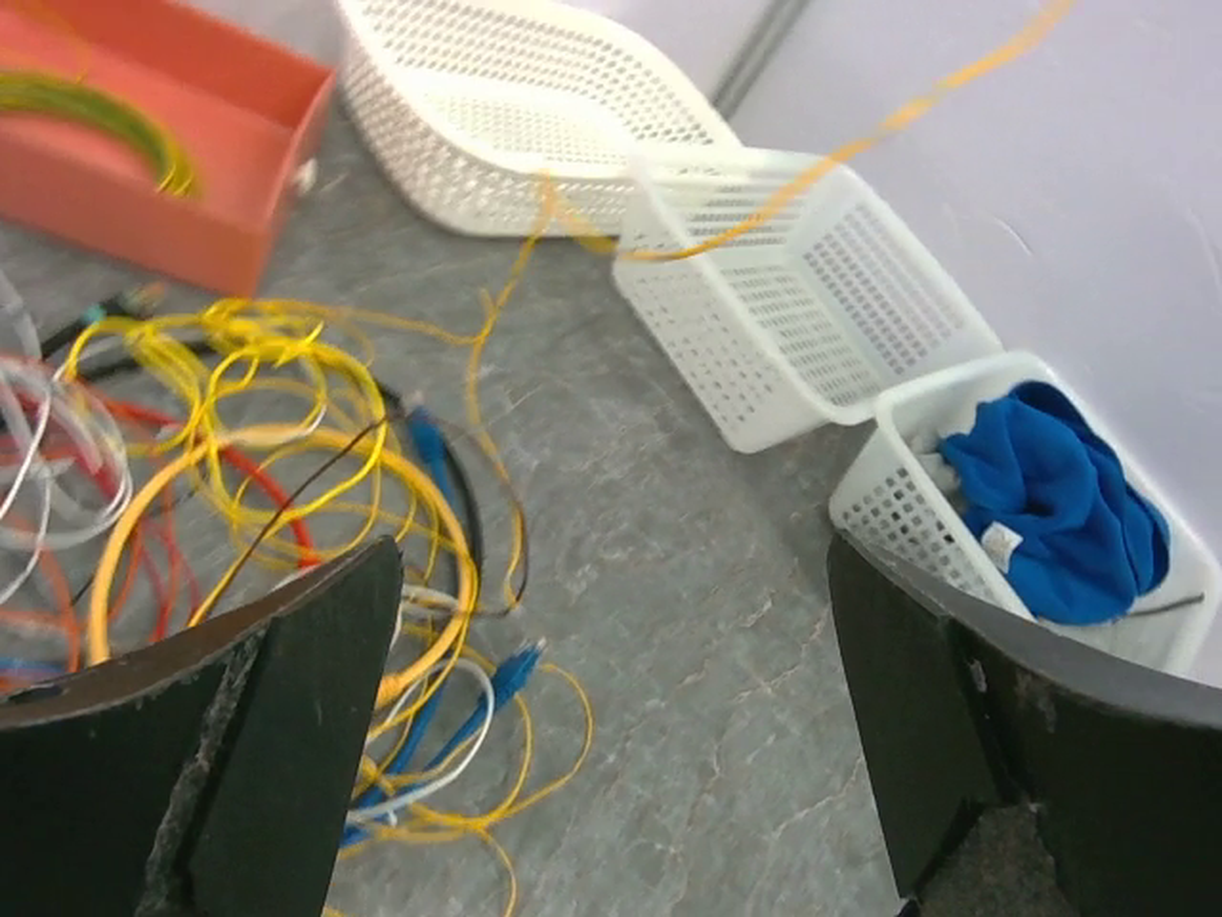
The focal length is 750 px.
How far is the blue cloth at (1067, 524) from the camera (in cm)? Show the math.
Real span ≈ 17.6 cm
Edges: (978, 406), (1129, 607)
Span in pixels = √((1129 − 978)² + (607 − 406)²) = 251 px
Depth = focal length × real span / span in pixels = 750 × 17.6 / 251 = 52.6 cm
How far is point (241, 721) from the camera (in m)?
0.086
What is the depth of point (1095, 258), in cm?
68.0
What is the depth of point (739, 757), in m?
0.420
